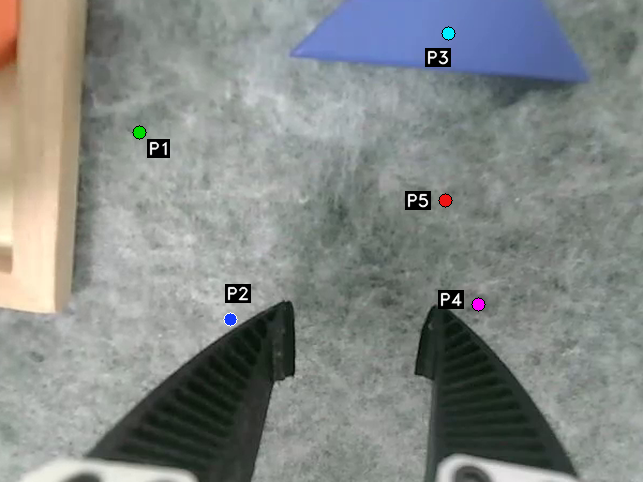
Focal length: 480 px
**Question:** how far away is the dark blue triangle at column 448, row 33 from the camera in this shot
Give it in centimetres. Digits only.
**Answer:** 10.5

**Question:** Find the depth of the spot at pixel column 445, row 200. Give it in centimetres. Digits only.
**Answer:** 12.3

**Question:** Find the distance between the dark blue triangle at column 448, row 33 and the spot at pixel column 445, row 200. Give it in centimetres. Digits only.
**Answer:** 3.9

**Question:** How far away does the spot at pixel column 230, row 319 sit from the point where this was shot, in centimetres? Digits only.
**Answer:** 13.1

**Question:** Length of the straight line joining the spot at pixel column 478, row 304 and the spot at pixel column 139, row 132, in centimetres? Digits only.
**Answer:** 9.8

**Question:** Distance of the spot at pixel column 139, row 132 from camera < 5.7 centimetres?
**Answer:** no

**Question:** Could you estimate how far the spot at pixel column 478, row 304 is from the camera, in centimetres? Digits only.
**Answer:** 13.1

